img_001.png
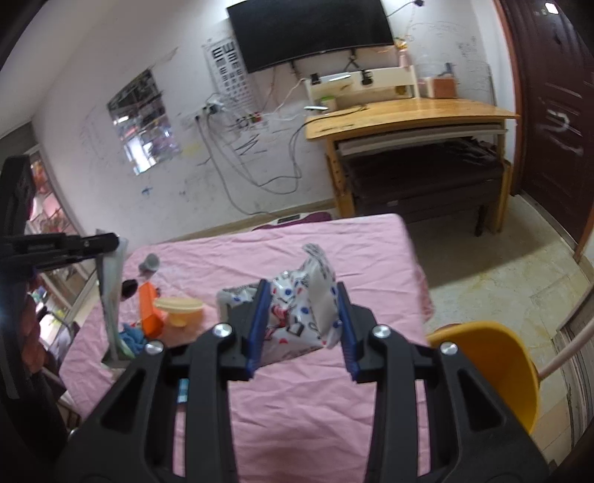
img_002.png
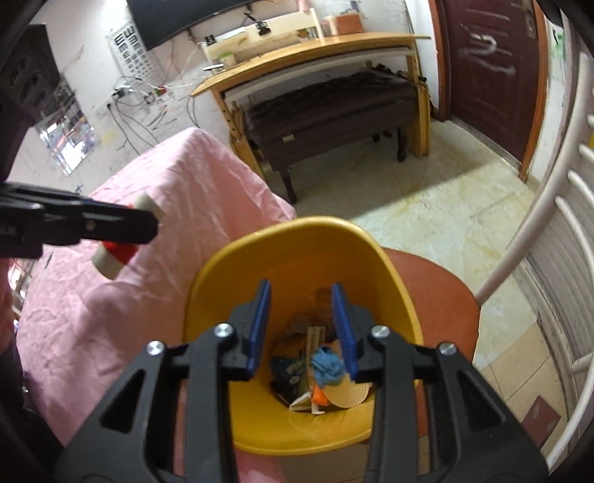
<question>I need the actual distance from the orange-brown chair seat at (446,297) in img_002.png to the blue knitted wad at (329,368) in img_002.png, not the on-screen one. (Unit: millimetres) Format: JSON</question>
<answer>{"result_mm": 234}</answer>
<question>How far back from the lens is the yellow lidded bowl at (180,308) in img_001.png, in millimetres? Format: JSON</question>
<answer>{"result_mm": 231}</answer>
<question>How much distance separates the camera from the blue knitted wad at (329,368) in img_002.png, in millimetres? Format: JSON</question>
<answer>{"result_mm": 268}</answer>
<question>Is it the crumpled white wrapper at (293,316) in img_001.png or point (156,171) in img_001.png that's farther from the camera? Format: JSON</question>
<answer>{"result": "point (156,171) in img_001.png"}</answer>
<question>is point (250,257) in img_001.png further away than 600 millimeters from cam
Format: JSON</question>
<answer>{"result": false}</answer>
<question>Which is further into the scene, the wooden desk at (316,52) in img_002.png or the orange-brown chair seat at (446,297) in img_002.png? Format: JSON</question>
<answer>{"result": "wooden desk"}</answer>
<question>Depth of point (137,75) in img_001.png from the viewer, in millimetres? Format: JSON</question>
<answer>{"result_mm": 1108}</answer>
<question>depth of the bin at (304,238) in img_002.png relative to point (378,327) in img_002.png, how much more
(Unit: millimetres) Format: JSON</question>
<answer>{"result_mm": 175}</answer>
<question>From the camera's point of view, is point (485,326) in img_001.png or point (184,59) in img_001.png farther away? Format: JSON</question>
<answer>{"result": "point (184,59) in img_001.png"}</answer>
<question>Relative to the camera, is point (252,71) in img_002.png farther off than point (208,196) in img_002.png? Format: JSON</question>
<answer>{"result": true}</answer>
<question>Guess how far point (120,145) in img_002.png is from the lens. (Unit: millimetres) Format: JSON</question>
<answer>{"result_mm": 1237}</answer>
